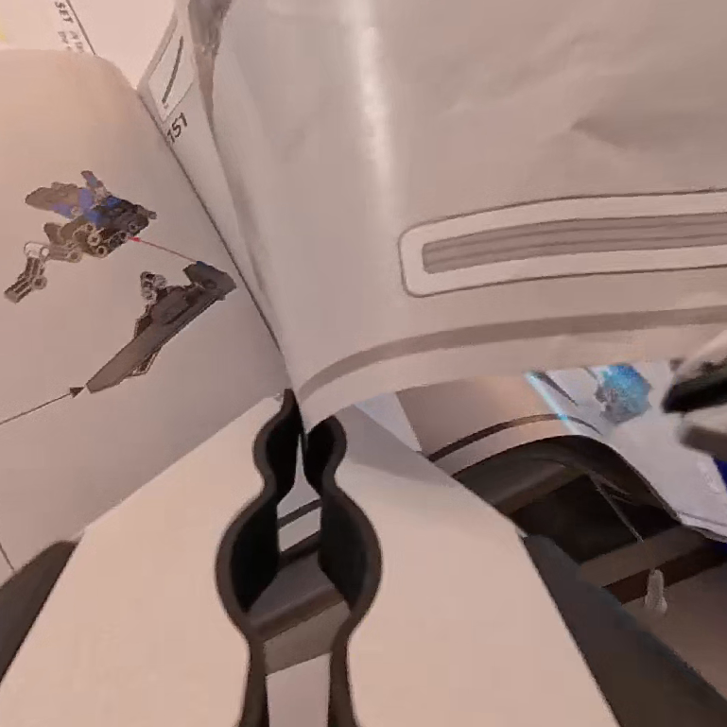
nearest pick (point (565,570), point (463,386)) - point (565,570)
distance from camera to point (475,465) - 0.211 m
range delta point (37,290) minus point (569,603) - 0.122 m
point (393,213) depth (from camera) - 0.109 m
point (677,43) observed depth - 0.109 m
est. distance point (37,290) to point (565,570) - 0.168 m
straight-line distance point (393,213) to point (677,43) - 0.041 m
